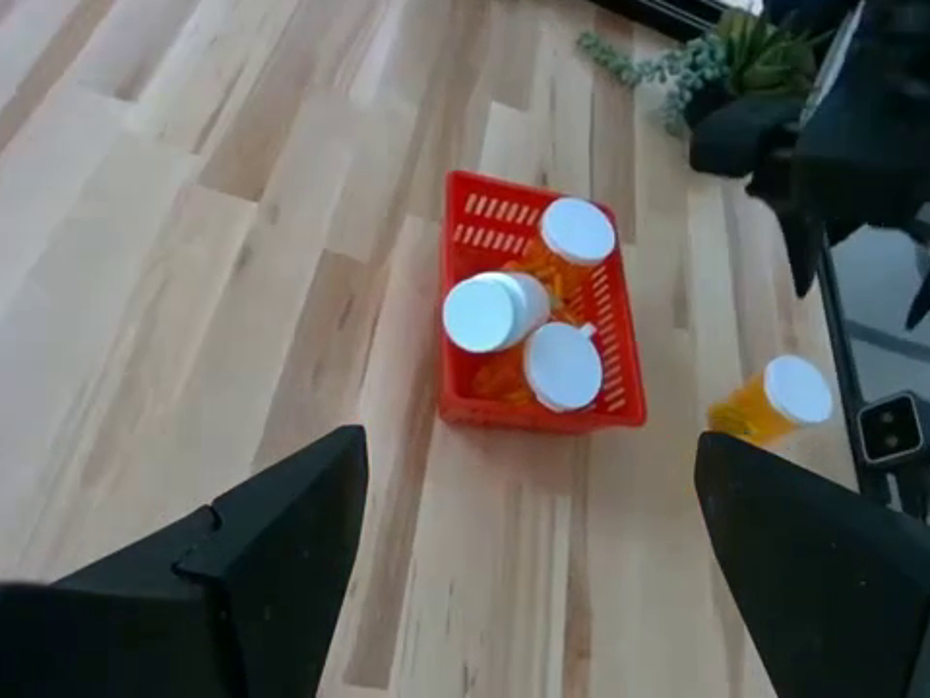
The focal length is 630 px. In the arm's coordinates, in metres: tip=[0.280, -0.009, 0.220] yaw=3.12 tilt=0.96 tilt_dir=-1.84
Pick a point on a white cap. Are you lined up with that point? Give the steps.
White cap: at (797, 388)
Where the gripper would land if lowered straight down: (348, 647)
Error right in the image ~ 0.243 m
Error up in the image ~ 0.144 m
Image right, in the arm's axes = (cos(yaw), sin(yaw)) = (cos(3.12), sin(3.12)) = (-1.000, 0.022)
Image up, in the arm's axes = (-sin(yaw), cos(yaw)) = (-0.022, -1.000)
Move = error right * image right + error up * image up = 0.243 * (-1.000, 0.022) + 0.144 * (-0.022, -1.000) = (-0.246, -0.139) m
Goal = tip + move = (0.280, -0.009) + (-0.246, -0.139) = (0.034, -0.148) m
Distance to move = sqrt((-0.246)**2 + (-0.139)**2) = 0.283 m
Lined up (within 0.02 m)? 0.283 >= 0.02, so no
